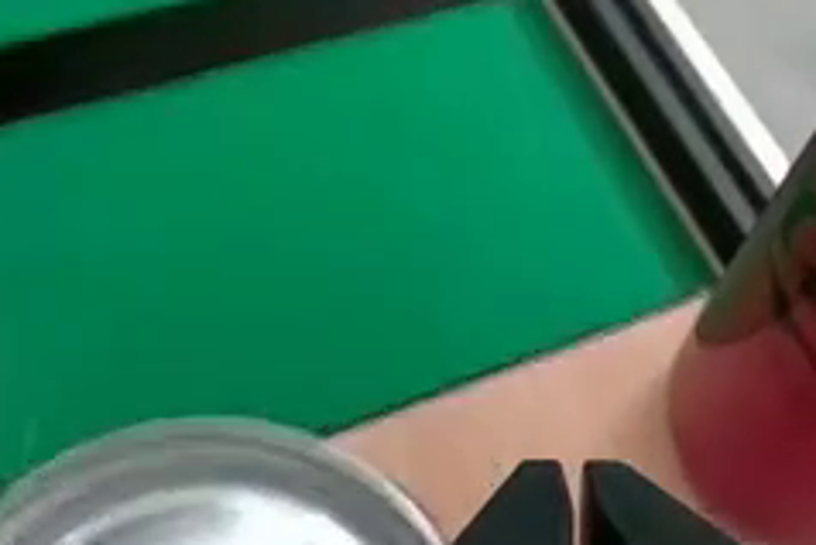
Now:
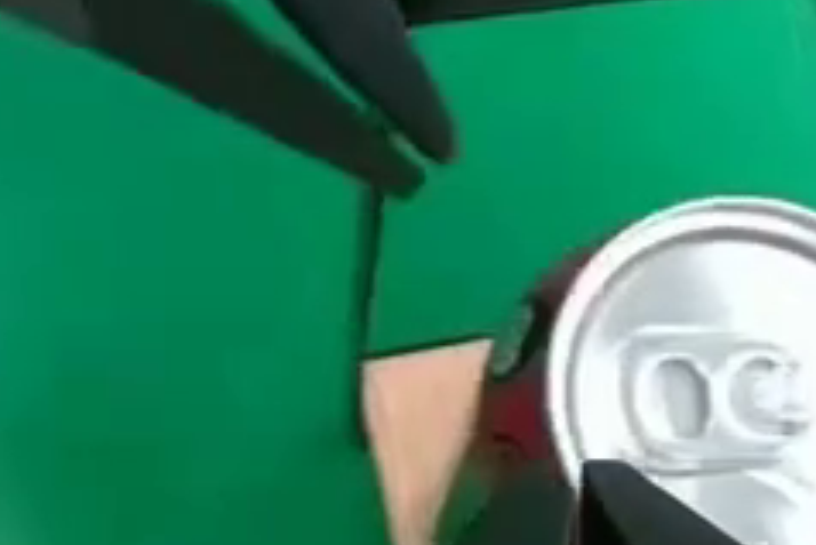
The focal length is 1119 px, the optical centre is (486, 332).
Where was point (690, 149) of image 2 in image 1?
[429, 232]
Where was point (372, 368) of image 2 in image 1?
hidden
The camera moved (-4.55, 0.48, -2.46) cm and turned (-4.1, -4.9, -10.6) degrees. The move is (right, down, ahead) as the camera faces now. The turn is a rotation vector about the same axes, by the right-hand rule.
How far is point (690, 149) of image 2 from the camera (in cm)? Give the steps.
Same point in image 1: (429, 232)
Lens distortion: small
Corrected for the turn = (429, 232) rotated by (4.1, 4.9, 10.6) degrees = (551, 151)
Disparity in x = 551 − 690 = -139 px
Pixels from centre = 551 − 486 = 65 px
Depth = (focal length × move right − pixels from centre × move ahead) / disparity = (1119 × (-4.55) − 65 × (-2.46)) / (-139) = (-5091.45 − (-159.9)) / (-139) = -4931.55 / (-139) = 35.5 cm
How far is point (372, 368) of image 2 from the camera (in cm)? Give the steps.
Same point in image 1: hidden, so can't triangulate
Depth ≈ 25.9 cm
